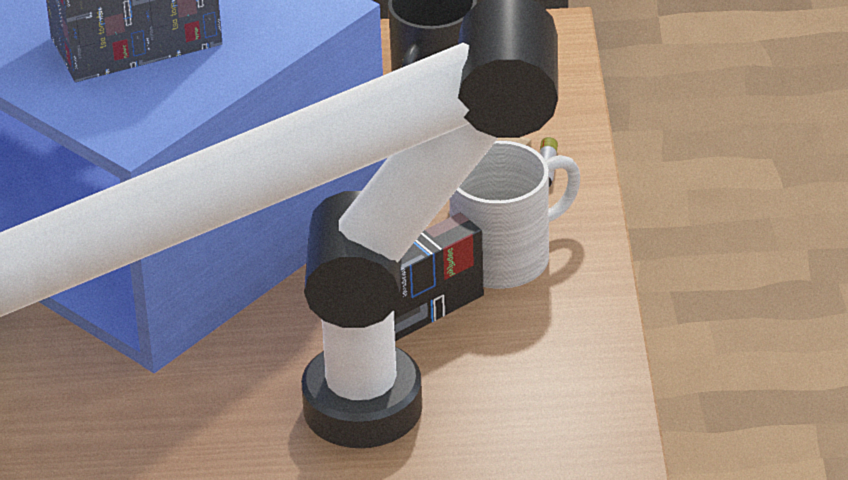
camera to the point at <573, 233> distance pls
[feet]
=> 8.3 feet
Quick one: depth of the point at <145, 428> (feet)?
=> 7.8 feet
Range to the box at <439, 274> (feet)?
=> 8.0 feet
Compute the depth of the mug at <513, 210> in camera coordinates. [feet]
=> 8.0 feet
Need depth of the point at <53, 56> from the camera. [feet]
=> 7.9 feet
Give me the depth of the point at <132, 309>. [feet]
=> 8.1 feet
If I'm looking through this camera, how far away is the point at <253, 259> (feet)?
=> 8.1 feet
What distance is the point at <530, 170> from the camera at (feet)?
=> 8.2 feet
